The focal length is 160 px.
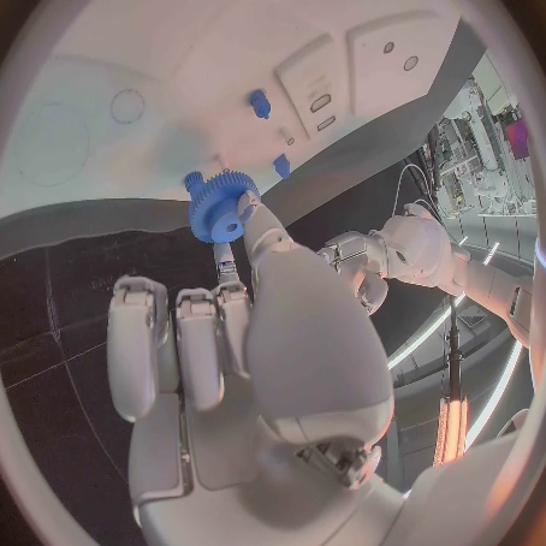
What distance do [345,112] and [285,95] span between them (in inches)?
3.69

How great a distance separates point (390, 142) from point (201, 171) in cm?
42.2

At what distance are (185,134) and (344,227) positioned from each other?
0.682 meters

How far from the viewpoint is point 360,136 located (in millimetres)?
231

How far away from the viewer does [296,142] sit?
0.643ft

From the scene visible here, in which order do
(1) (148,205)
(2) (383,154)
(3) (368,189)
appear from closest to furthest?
(1) (148,205) → (2) (383,154) → (3) (368,189)

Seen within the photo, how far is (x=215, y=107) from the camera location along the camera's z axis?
101mm

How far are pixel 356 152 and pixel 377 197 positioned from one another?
1.281ft

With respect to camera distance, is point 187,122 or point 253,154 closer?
point 187,122

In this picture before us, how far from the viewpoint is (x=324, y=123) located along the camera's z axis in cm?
16.2

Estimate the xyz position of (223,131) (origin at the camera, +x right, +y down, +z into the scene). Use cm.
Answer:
(-4.7, -10.8, 12.8)

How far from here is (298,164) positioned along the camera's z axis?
258 millimetres

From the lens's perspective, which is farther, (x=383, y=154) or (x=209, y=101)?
(x=383, y=154)

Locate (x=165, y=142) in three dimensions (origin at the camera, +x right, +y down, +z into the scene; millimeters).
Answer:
(-91, -89, 103)

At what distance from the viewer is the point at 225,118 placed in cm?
11.6

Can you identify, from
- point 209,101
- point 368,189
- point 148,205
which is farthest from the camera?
point 368,189

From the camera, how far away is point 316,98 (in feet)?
0.399

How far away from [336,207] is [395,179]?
0.288 metres

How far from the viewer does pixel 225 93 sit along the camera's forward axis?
9.3cm

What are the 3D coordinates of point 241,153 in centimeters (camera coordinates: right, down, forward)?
(-3.7, -11.3, 17.1)

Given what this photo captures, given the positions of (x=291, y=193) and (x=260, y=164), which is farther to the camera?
(x=291, y=193)

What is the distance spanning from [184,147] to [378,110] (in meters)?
0.259

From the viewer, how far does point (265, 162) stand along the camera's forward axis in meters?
0.213
